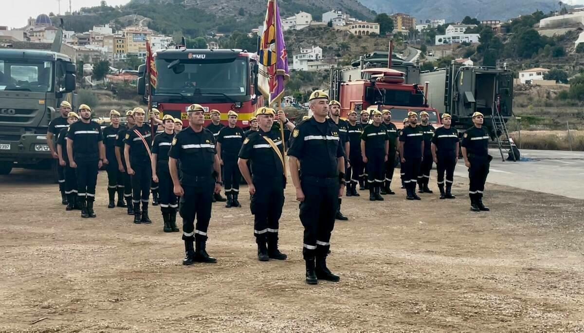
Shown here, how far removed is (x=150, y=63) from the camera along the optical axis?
1455cm

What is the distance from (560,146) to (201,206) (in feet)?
103

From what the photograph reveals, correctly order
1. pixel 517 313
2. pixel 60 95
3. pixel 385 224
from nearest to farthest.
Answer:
pixel 517 313 → pixel 385 224 → pixel 60 95

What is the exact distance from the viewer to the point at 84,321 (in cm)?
569

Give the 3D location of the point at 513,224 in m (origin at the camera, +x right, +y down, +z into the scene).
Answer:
(3.67, 0.96, 11.26)

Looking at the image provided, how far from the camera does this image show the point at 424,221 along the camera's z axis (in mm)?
11797

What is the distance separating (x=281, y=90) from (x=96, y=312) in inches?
203

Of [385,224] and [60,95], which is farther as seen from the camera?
[60,95]

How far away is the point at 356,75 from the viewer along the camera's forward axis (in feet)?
88.2

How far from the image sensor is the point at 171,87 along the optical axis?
52.9ft

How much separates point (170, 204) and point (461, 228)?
15.4 ft

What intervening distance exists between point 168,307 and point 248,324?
918 mm

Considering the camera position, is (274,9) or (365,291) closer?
(365,291)

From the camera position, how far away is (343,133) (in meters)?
12.7

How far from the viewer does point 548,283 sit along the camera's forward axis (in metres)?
7.15

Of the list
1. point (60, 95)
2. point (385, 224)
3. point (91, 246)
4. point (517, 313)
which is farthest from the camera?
point (60, 95)

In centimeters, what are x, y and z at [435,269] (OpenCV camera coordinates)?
(164, 118, 778)

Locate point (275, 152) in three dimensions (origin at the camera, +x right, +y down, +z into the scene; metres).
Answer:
(-0.21, -0.17, 8.40)

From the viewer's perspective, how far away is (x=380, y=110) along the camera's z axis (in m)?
21.5

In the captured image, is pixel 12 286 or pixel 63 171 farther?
pixel 63 171

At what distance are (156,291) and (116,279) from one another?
0.72 meters

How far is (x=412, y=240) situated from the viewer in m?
9.93

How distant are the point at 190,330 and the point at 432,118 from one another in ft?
58.7
